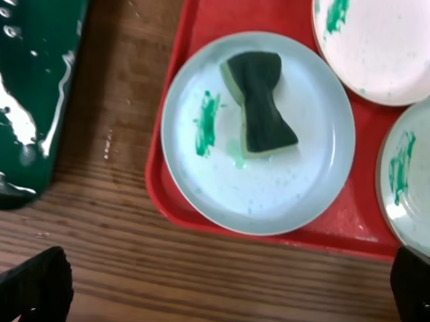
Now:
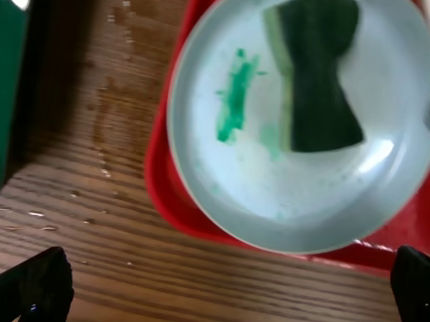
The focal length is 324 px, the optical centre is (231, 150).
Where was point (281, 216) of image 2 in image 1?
[251, 211]
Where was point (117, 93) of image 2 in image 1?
[123, 127]
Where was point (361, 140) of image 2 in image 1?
[297, 142]
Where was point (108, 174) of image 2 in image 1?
[117, 187]
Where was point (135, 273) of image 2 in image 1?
[140, 269]
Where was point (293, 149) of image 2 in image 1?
[250, 150]
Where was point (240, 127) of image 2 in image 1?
[212, 144]
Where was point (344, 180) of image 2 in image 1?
[294, 179]
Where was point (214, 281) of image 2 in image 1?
[204, 273]
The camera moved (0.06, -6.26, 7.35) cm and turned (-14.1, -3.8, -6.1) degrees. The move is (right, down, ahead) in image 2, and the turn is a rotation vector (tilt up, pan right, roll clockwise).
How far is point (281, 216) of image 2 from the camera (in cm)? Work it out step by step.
Same point in image 1: (251, 211)
Lens distortion: small
With the camera's turn undone = (251, 211) rotated by (14.1, 3.8, 6.1) degrees = (270, 134)
Disparity in y = 134 - 216 = -82 px
Pixels from centre = 134 - 150 = -16 px
Depth = (focal length * move down - pixels from centre * move ahead) / disparity = (324 * (-6.26) - (-16) * 7.35) / (-82) = (-2028.24 - (-117.6)) / (-82) = -1910.64 / (-82) = 23.3 cm
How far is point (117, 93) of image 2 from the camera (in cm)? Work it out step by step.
Same point in image 1: (123, 127)
Lens distortion: small
With the camera's turn undone = (123, 127) rotated by (14.1, 3.8, 6.1) degrees = (149, 34)
Disparity in y = 34 - 93 = -59 px
Pixels from centre = 34 - 150 = -116 px
Depth = (focal length * move down - pixels from centre * move ahead) / disparity = (324 * (-6.26) - (-116) * 7.35) / (-59) = (-2028.24 - (-852.6)) / (-59) = -1175.64 / (-59) = 19.9 cm
